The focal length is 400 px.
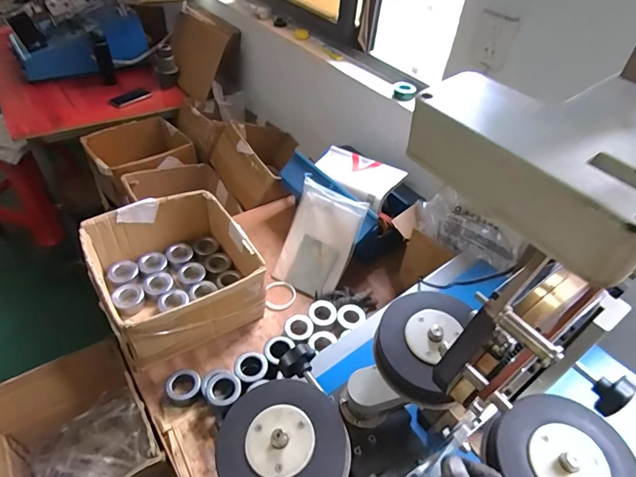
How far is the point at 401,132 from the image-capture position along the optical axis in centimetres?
201.9

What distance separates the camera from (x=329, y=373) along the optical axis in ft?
2.23

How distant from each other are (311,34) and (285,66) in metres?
0.34

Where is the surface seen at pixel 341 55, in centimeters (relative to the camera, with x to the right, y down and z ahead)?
(7.7, -58.9, 128.2)

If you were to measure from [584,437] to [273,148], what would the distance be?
4.537ft

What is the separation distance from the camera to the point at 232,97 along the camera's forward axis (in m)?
1.62

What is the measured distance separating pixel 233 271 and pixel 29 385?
1.599 feet

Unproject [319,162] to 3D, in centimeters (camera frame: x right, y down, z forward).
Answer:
(0.3, -22.8, 120.4)

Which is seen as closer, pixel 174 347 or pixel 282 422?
pixel 282 422

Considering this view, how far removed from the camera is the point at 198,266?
1017 millimetres

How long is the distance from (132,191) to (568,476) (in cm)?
126.0

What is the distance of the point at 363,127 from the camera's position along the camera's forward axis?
202.8cm

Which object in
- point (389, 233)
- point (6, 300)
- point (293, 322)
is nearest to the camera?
point (293, 322)

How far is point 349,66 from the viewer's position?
4.257 ft

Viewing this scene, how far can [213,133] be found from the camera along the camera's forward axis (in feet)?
4.70

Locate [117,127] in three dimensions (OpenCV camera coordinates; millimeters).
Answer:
(-736, -407, 1463)

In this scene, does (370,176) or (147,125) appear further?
(147,125)

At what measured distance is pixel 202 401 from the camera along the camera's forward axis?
0.82 meters

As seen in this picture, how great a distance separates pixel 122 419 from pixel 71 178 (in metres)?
1.02

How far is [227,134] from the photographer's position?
1366 millimetres

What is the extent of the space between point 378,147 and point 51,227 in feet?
5.16

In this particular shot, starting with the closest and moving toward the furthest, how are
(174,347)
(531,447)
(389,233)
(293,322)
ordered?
(531,447), (174,347), (293,322), (389,233)

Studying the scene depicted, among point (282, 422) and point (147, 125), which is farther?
point (147, 125)
